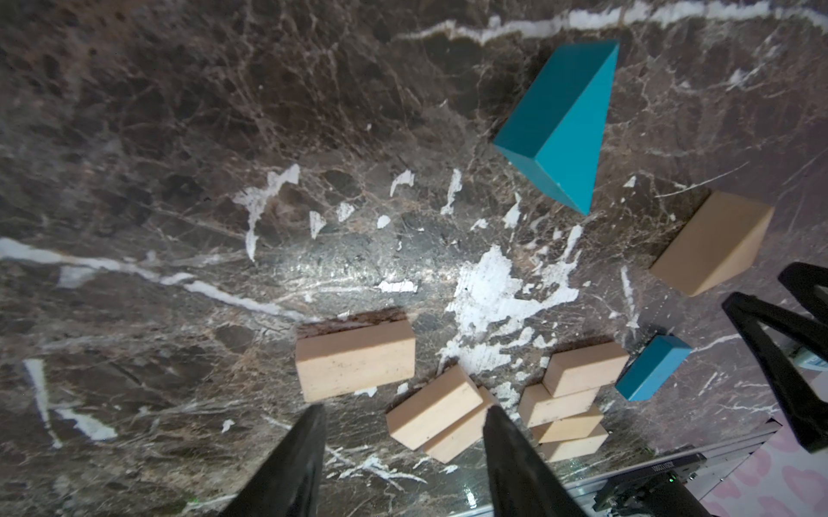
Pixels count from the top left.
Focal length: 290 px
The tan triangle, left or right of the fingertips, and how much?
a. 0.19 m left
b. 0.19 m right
b
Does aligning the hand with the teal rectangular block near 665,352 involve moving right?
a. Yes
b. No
a
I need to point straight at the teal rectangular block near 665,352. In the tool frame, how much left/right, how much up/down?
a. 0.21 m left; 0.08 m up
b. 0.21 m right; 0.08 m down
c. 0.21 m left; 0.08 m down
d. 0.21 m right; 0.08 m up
b
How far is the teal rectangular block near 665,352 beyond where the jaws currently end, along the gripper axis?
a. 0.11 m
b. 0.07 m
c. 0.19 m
a
